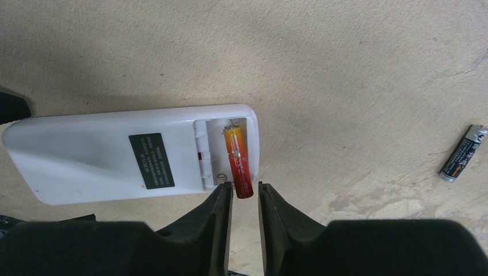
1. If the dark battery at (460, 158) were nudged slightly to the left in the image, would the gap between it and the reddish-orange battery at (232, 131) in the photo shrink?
Yes.
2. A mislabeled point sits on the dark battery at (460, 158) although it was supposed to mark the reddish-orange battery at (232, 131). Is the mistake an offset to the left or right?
Right.
